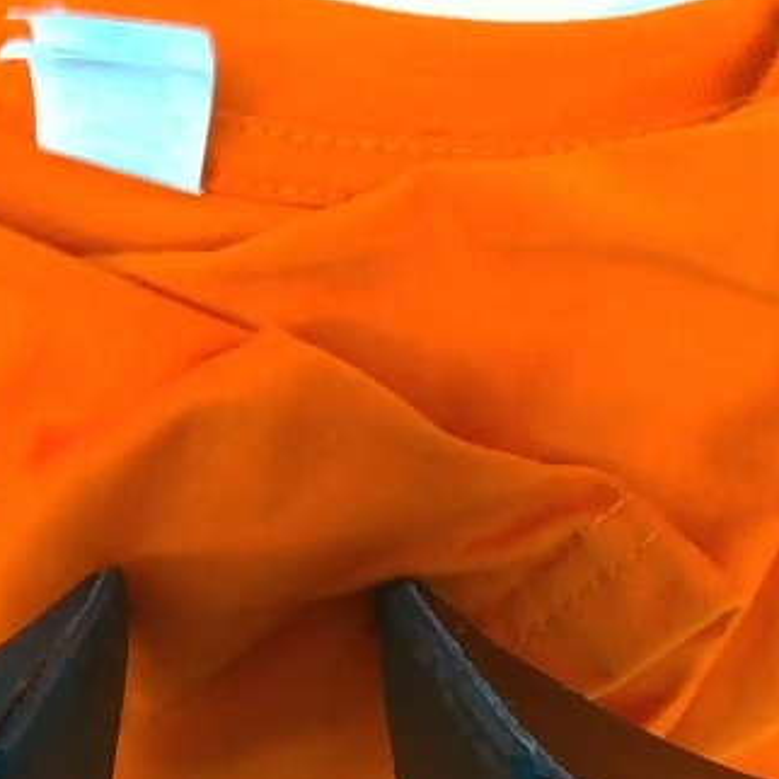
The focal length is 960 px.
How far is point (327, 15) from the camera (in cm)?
13.3
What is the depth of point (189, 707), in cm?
15.0
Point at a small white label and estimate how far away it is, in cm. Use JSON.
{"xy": [124, 88], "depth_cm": 13.2}
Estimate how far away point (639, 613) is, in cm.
13.5
